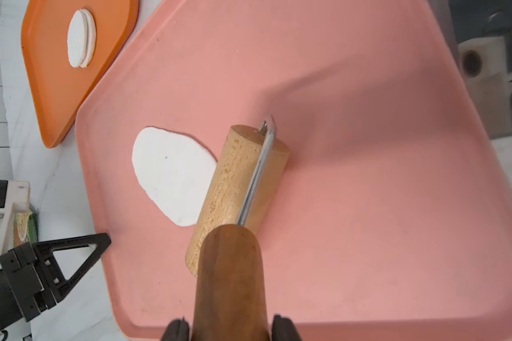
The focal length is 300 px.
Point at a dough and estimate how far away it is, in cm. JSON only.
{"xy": [173, 164], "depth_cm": 28.3}
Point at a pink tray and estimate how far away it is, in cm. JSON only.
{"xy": [293, 28], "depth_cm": 19.6}
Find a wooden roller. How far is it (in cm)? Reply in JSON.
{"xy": [243, 142], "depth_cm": 16.6}
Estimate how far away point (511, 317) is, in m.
0.131
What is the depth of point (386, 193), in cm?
16.5
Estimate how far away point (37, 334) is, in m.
0.588
